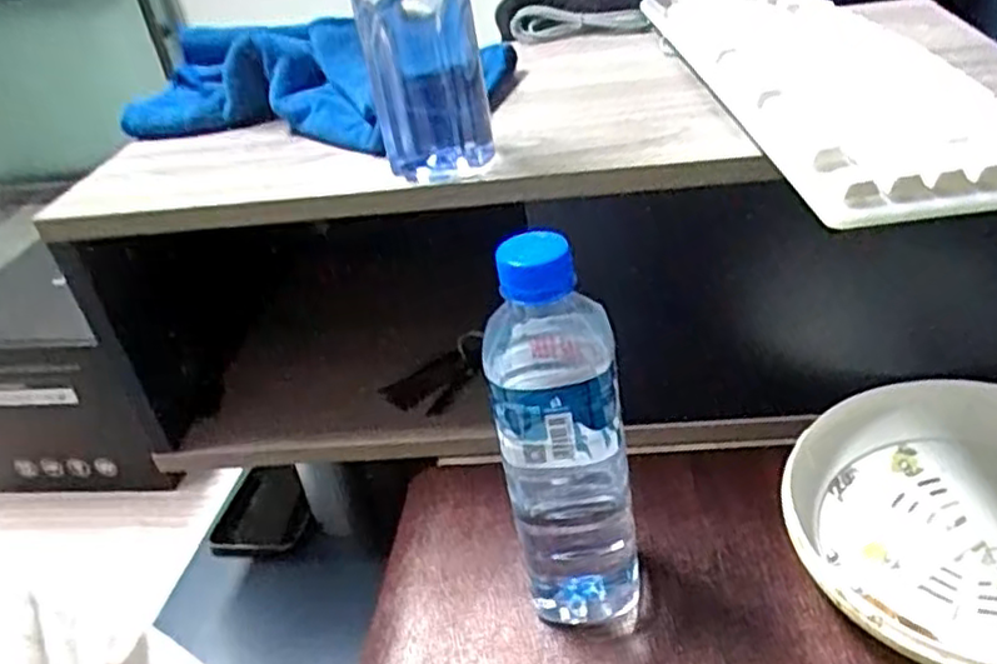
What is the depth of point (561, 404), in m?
0.38
